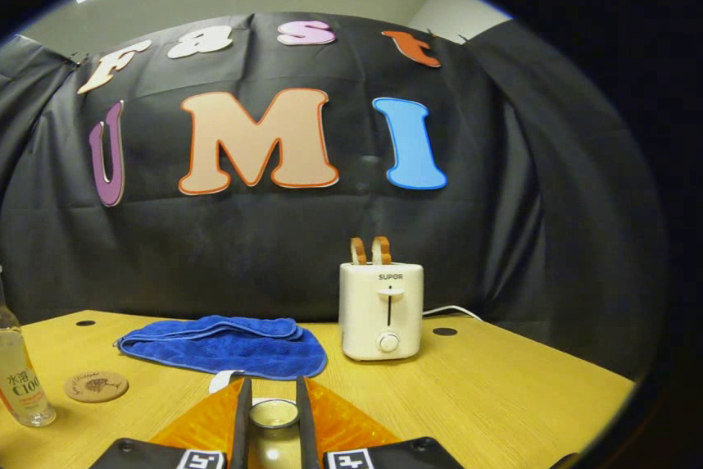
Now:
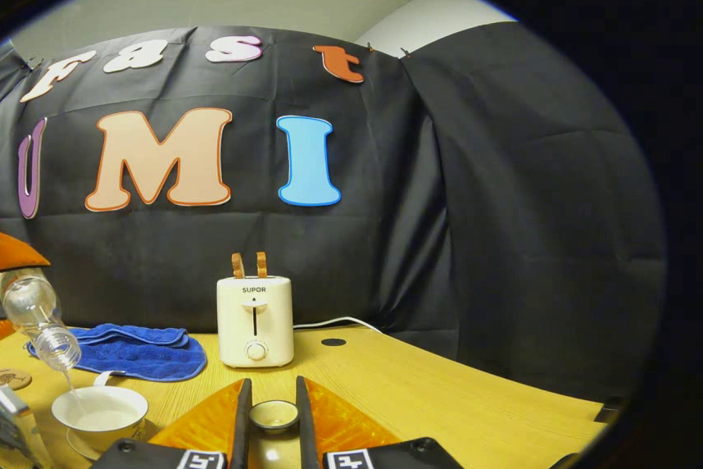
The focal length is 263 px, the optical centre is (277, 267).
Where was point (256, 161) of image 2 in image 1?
[361, 143]
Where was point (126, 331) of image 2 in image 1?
[238, 324]
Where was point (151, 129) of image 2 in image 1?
[244, 109]
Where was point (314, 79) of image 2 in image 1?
[395, 63]
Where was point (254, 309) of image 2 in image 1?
[390, 298]
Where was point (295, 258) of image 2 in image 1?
[407, 244]
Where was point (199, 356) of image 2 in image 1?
[317, 349]
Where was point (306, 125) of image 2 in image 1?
[401, 107]
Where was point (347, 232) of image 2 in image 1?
[456, 217]
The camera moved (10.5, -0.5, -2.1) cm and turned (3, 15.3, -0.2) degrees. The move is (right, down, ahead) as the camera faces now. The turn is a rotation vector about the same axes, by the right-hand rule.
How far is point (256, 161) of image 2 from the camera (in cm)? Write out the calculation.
Match in image 1: (361, 143)
Lens distortion: too large to triangulate
Depth ≈ 62.9 cm
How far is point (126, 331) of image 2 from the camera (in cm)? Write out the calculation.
Match in image 1: (238, 324)
Lens distortion: too large to triangulate
Depth ≈ 43.8 cm
